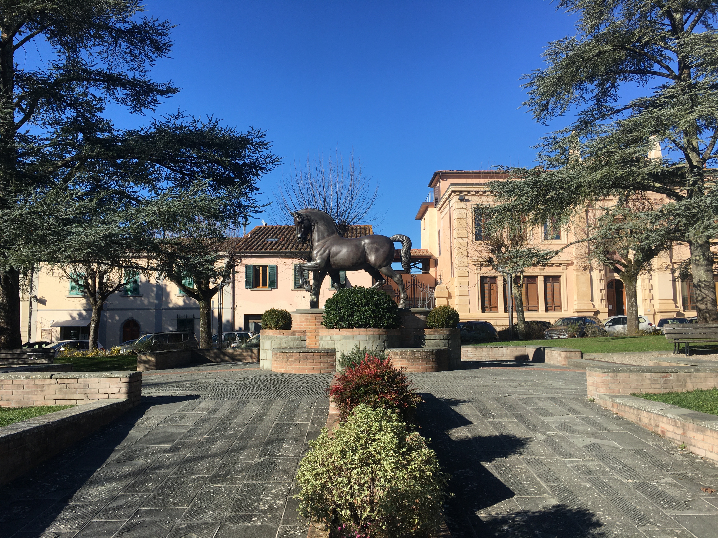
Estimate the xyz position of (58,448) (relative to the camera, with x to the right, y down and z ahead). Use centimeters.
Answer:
(-342, 205, 552)

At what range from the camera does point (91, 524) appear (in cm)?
387

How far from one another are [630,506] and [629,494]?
0.25m

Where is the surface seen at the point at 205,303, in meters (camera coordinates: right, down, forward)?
(-6.78, 1.55, 21.47)

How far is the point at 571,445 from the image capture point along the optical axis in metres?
5.57

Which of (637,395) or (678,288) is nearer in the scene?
(637,395)

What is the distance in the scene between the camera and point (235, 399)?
7.54 metres

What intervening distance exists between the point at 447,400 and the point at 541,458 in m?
2.35

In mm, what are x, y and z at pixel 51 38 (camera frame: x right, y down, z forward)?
(-9185, -6869, 14445)

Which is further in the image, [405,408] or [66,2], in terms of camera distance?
[66,2]

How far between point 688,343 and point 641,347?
3811 mm

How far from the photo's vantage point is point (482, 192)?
3038 cm

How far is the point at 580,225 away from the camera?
28.6 m

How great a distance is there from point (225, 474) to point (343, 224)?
19.4 meters

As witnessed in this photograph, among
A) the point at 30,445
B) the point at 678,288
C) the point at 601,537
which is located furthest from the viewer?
the point at 678,288

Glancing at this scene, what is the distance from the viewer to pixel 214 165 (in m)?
15.1

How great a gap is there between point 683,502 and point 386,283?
957 cm

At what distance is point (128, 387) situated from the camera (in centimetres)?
723

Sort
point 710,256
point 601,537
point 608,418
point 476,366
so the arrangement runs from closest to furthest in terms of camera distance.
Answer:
point 601,537
point 608,418
point 476,366
point 710,256

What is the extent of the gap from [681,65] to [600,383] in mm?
13876

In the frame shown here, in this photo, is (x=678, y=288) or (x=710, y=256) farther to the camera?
(x=678, y=288)

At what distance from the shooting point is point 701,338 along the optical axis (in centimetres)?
1120

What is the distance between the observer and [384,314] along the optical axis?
1130cm
